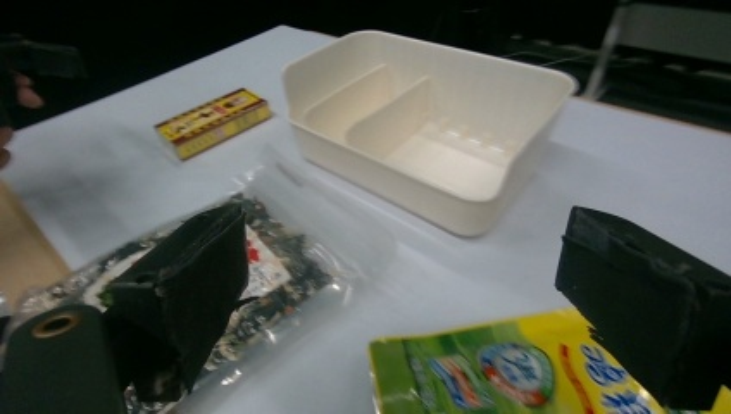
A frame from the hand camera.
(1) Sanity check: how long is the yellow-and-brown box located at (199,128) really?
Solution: 11.7 centimetres
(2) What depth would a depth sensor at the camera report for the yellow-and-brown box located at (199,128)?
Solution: 41.6 centimetres
